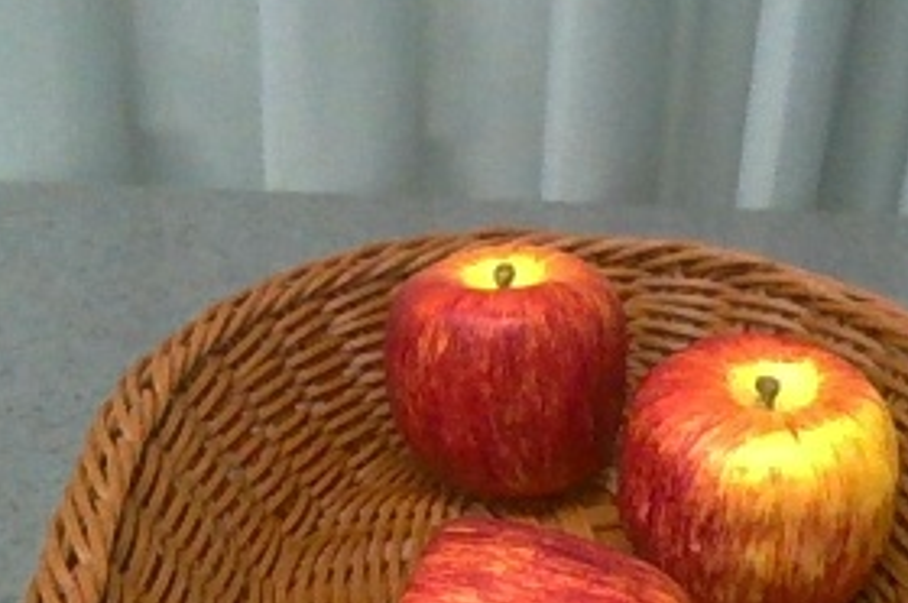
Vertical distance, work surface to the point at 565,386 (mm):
61
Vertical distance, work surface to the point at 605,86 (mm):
58
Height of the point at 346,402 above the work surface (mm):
32
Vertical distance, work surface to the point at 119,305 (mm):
0
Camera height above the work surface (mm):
220
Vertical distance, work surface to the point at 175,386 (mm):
62
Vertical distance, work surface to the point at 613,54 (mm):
74
